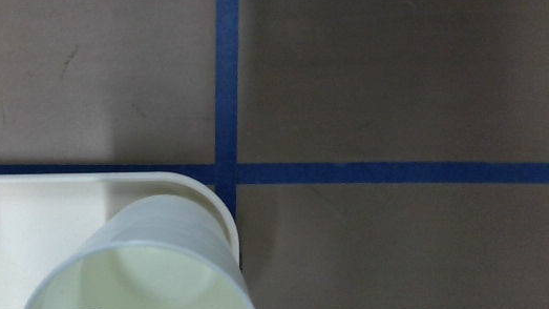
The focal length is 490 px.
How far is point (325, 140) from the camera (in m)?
0.221
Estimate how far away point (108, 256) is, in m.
0.227
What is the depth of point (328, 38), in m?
0.211
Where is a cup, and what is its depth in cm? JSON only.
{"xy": [157, 273], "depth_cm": 23.1}
